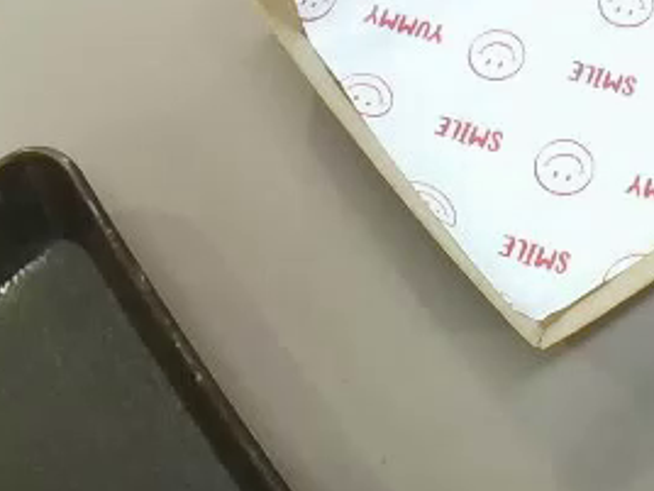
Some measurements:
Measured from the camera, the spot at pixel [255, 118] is 0.286 m away.
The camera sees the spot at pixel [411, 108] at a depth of 0.271 m.
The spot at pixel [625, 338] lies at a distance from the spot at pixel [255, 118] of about 0.136 m.
